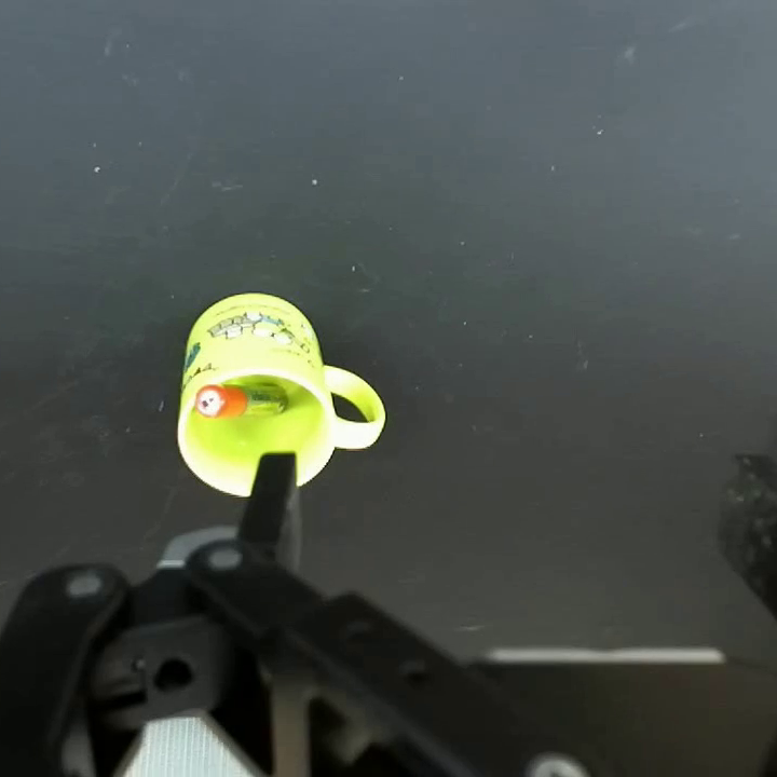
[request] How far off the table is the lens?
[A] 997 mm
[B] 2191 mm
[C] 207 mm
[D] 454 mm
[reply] D
